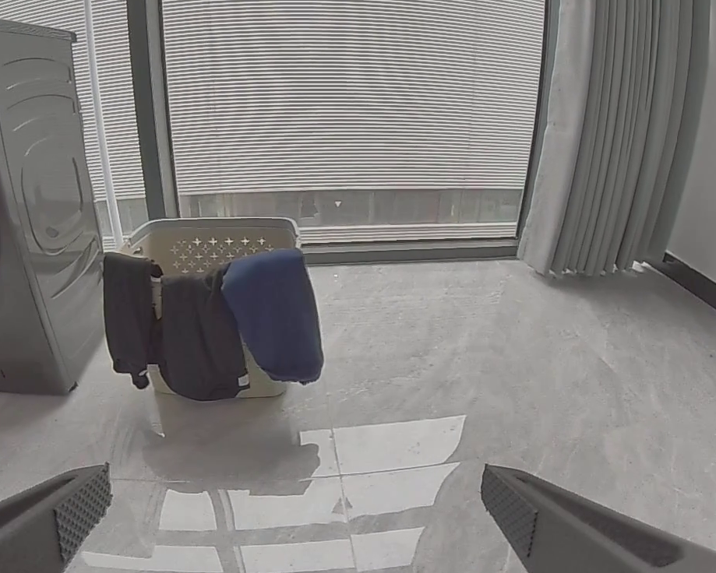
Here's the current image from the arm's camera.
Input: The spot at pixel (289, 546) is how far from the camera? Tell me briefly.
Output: The spot at pixel (289, 546) sits 0.59 metres from the camera.
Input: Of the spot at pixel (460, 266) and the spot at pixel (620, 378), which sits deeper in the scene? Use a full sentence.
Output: From the camera's viewpoint, the farther of the spot at pixel (460, 266) and the spot at pixel (620, 378) is the spot at pixel (460, 266).
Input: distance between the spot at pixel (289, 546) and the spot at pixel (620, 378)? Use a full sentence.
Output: The distance of the spot at pixel (289, 546) from the spot at pixel (620, 378) is about 0.94 metres.
